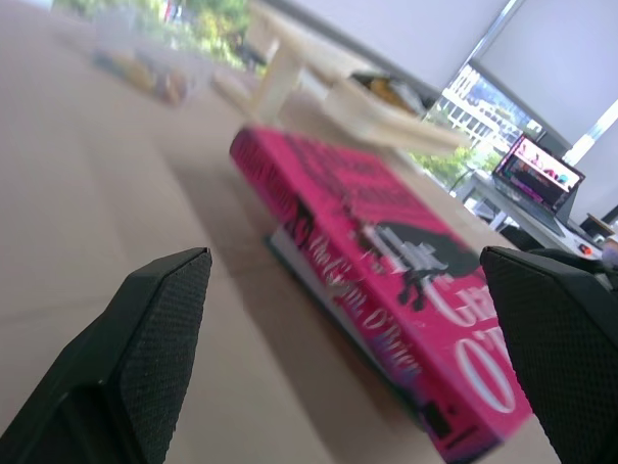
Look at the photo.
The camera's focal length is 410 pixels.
[request] What's the camera's distance to the surface at 566,370?
A) 38 mm
B) 70 mm
[reply] B)
[request] need distance the surface at 591,378 to the surface at 379,236
A) 187 mm
B) 402 mm
[reply] A)
[request] What is the distance between the camera and the surface at 379,236?
A) 250 mm
B) 53 mm
C) 115 mm
[reply] A)
[request] Not the pixel distance, the real one: how far is the surface at 272,117 from the surface at 299,243?
A) 496 mm
B) 144 mm
C) 920 mm
D) 268 mm
[reply] D)
[request] I want the one farther from the camera, the surface at 272,117 or the surface at 495,262.
A) the surface at 495,262
B) the surface at 272,117
[reply] B)
[request] Nearer to camera: the surface at 591,378, or the surface at 299,243?
A) the surface at 591,378
B) the surface at 299,243
[reply] A)
